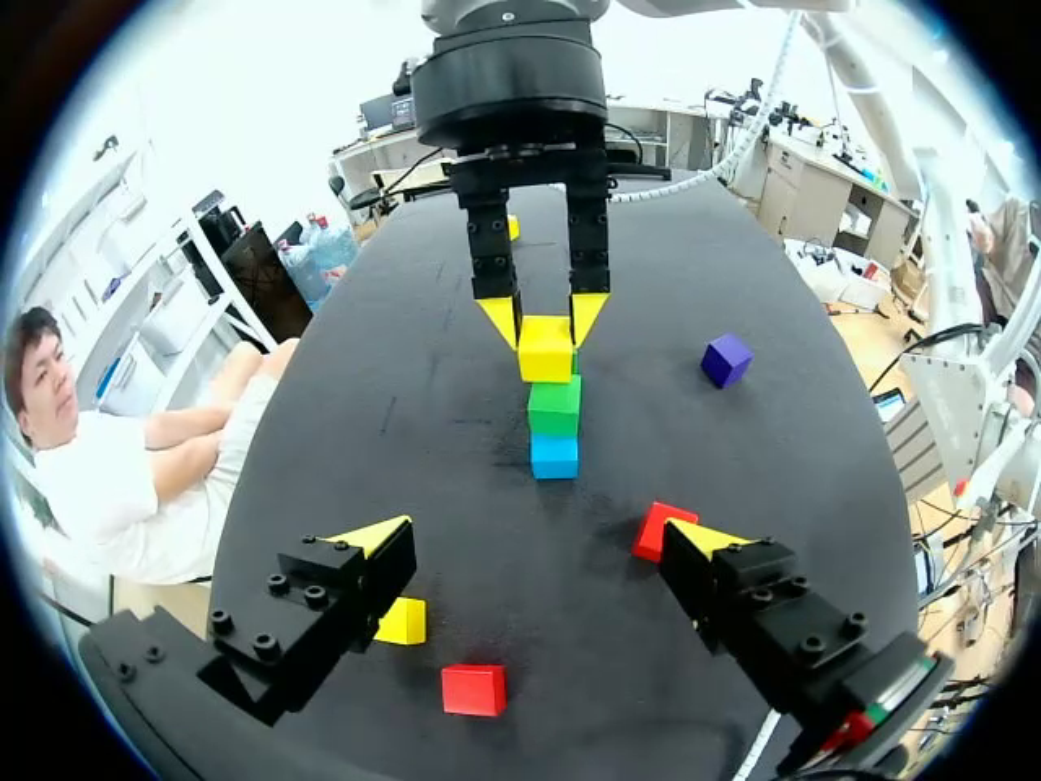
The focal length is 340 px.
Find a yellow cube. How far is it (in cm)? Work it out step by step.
Pixel: (544, 350)
Edge pixels: (545, 316), (545, 381)
Apparent span = 381 - 316 = 65 px
Physical span ≈ 4.0 cm
Distance = focal length × physical span / apparent span = 340 × 4.0 / 65 = 20.9 cm
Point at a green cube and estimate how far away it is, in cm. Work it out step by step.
Pixel: (555, 402)
Edge pixels: (555, 383), (555, 435)
Apparent span = 435 - 383 = 52 px
Physical span ≈ 3.2 cm
Distance = focal length × physical span / apparent span = 340 × 3.2 / 52 = 20.9 cm
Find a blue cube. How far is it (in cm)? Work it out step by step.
Pixel: (555, 454)
Edge pixels: (531, 457), (578, 457)
Apparent span = 578 - 531 = 47 px
Physical span ≈ 3.0 cm
Distance = focal length × physical span / apparent span = 340 × 3.0 / 47 = 21.7 cm
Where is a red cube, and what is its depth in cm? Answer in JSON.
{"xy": [472, 687], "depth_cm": 13.7}
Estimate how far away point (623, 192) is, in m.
0.512
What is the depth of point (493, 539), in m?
0.217
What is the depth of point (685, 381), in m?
0.276
